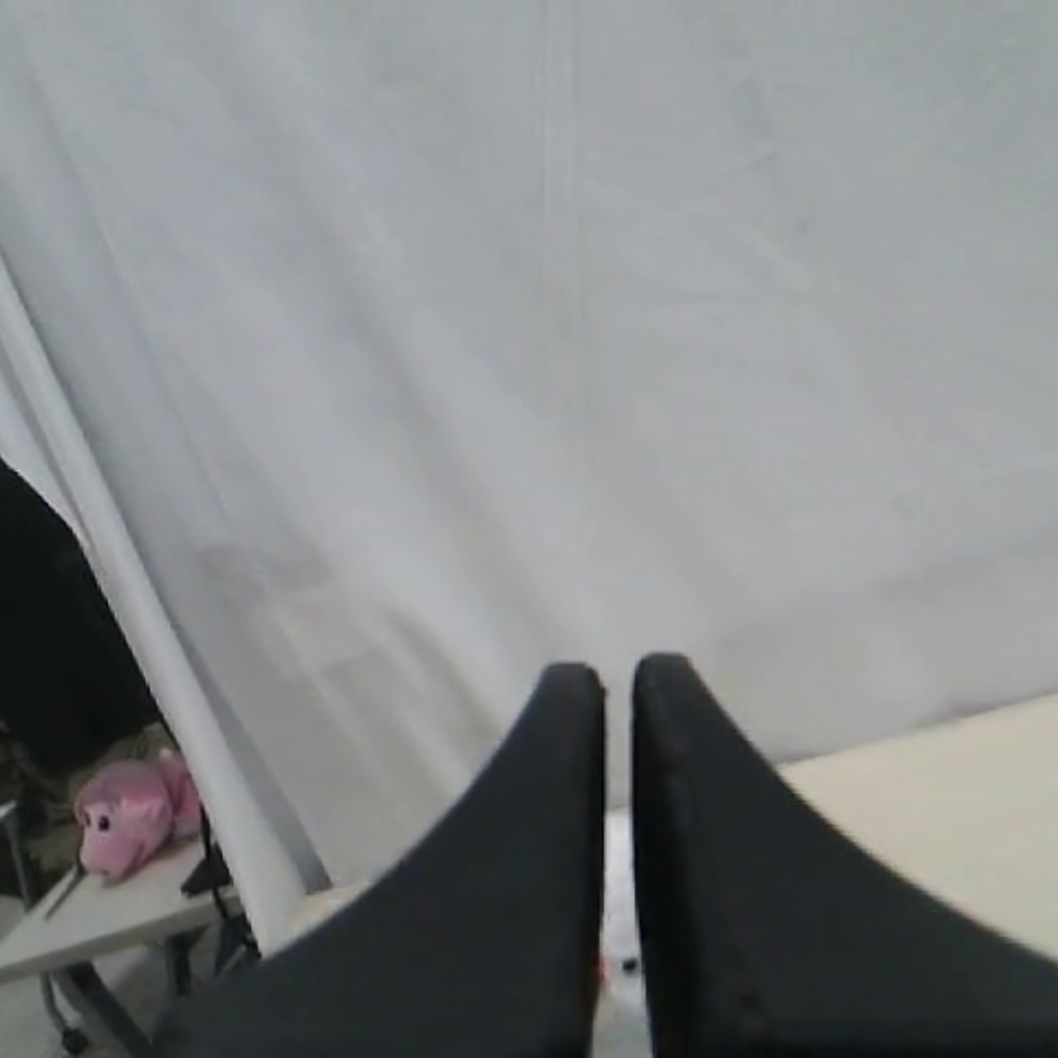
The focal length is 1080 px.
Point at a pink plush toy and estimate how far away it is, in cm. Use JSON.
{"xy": [137, 805], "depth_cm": 164.4}
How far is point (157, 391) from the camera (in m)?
0.94
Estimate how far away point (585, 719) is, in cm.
10.0
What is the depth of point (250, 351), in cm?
89.9
